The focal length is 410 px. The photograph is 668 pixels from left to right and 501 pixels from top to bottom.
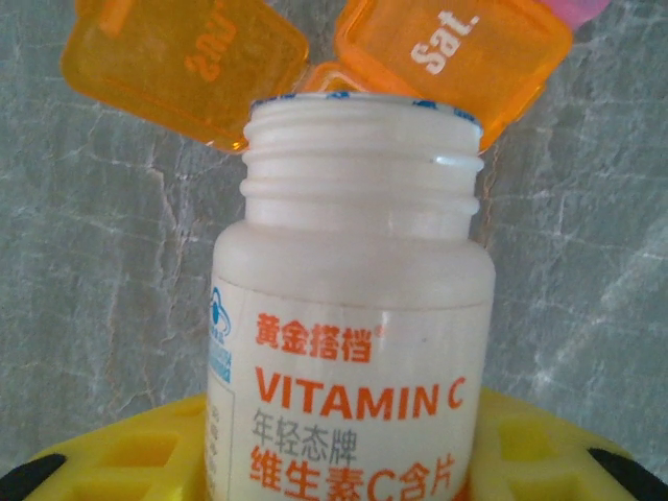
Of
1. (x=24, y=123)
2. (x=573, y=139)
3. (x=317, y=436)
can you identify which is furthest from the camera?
(x=24, y=123)

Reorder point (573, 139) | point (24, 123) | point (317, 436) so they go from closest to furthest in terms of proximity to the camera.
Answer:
1. point (317, 436)
2. point (573, 139)
3. point (24, 123)

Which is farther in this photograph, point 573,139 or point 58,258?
point 58,258

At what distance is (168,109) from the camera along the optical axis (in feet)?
0.25

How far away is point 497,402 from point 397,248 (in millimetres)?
41

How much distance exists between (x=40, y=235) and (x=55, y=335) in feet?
0.12

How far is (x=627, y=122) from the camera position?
0.309 ft

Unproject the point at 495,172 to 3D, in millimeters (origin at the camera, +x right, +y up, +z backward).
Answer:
(42, 20, -103)

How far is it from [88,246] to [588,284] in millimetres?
149

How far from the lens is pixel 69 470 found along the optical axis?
2.29 inches

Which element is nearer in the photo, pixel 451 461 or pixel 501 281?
pixel 451 461

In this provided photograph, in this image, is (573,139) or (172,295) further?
(172,295)

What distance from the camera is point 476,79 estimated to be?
79mm

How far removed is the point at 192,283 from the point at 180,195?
2.7 centimetres

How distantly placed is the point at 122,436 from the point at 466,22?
0.312 feet

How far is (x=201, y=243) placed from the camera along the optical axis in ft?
0.41

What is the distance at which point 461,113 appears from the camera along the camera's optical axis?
0.06 m

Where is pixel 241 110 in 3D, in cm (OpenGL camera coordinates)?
(-1.8, 2.9, -8.3)

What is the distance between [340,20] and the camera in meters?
0.09

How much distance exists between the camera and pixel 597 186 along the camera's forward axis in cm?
9.9

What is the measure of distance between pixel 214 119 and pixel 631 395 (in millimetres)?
124

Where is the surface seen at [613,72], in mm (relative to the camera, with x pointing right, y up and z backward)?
(65, 41, -93)

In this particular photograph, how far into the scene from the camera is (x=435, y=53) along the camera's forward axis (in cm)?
7.9
